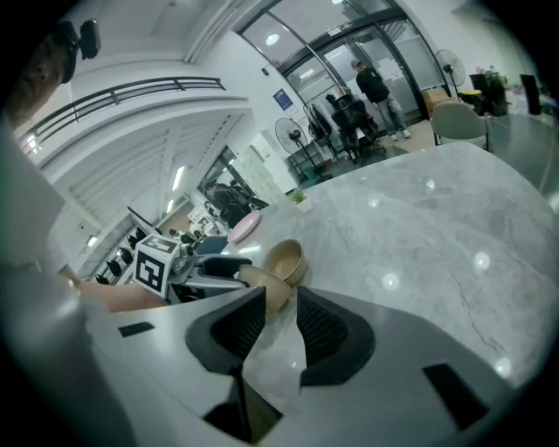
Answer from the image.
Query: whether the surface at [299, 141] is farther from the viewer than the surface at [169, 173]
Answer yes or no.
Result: No.
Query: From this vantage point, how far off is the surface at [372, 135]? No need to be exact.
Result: About 153 cm.
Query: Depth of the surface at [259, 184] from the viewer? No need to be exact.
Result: About 370 cm.
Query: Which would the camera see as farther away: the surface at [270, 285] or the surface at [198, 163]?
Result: The surface at [198, 163].
